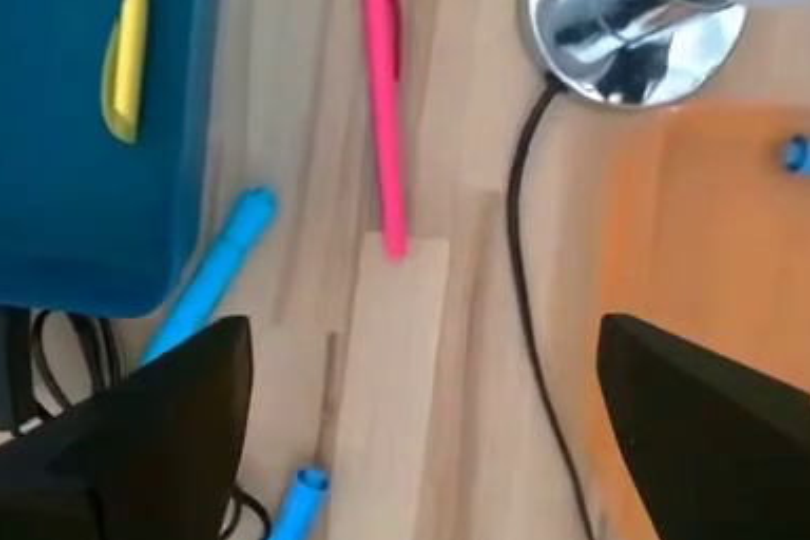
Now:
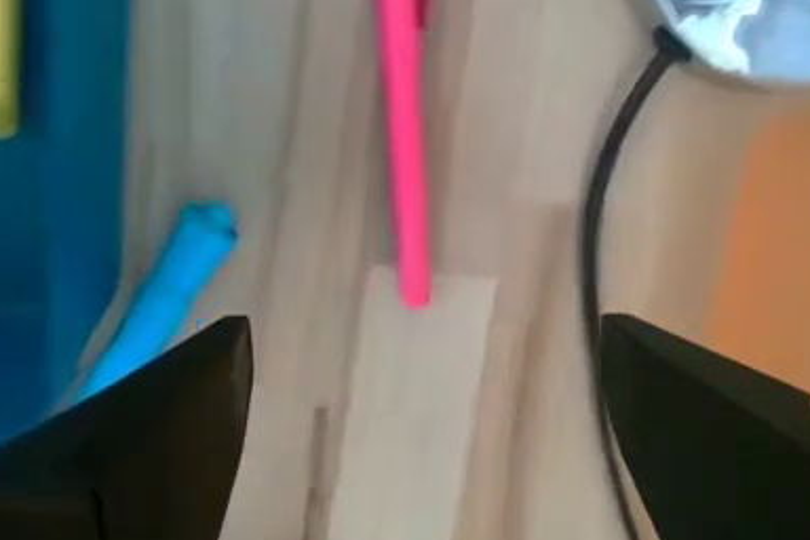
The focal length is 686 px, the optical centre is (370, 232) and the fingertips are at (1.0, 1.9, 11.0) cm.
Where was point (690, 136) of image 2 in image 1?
[574, 141]
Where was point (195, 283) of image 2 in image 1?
[249, 241]
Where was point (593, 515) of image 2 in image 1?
[527, 418]
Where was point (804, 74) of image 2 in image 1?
[642, 97]
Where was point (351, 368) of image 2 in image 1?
[352, 304]
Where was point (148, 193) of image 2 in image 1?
[218, 182]
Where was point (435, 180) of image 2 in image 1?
[407, 175]
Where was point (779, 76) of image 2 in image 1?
[626, 100]
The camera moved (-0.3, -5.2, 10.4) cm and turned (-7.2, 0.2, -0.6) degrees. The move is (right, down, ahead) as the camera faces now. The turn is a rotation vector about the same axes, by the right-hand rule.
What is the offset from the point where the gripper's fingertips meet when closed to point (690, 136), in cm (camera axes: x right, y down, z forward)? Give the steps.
Same point in image 1: (574, 141)
Lens distortion: small
With the camera's turn undone = (574, 141) rotated by (7.2, -0.2, 0.6) degrees = (578, 54)
Shift in x = 578 - 690 = -112 px
Pixels from centre = 578 - 370 = 208 px
Depth = (focal length * move right - pixels from centre * move ahead) / shift = (686 * (-0.3) - 208 * 10.4) / (-112) = (-205.8 - 2163.2) / (-112) = -2369 / (-112) = 21.2 cm
Right of the camera = (x - centre x) * depth / focal length = (690 - 370) * 21.2 / 686 = 9.9 cm
Down from the camera = (y - centre y) * depth / focal length = (136 - 232) * 21.2 / 686 = -3.0 cm
Offset = (right, down, depth) - fingertips = (9.9, -3.0, 21.2) - (1.0, 1.9, 11.0) = (8.9, -4.9, 10.2) cm
Between the fingers? no
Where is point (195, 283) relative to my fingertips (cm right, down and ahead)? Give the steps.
Same point in image 1: (249, 241)
Lens distortion: small
With the camera's turn undone = (249, 241) rotated by (7.2, -0.2, 0.6) degrees = (246, 153)
Shift in y = 153 - 283 = -130 px
Pixels from centre = 153 - 232 = -79 px
Depth = (focal length * move down - pixels from centre * move ahead) / shift = (686 * (-5.2) - (-79) * 10.4) / (-130) = (-3567.2 - (-821.6)) / (-130) = -2745.6 / (-130) = 21.1 cm
Right of the camera = (x - centre x) * depth / focal length = (195 - 370) * 21.1 / 686 = -5.4 cm
Down from the camera = (y - centre y) * depth / focal length = (283 - 232) * 21.1 / 686 = 1.6 cm
Offset = (right, down, depth) - fingertips = (-5.4, 1.6, 21.1) - (1.0, 1.9, 11.0) = (-6.4, -0.3, 10.1) cm
Between the fingers? no
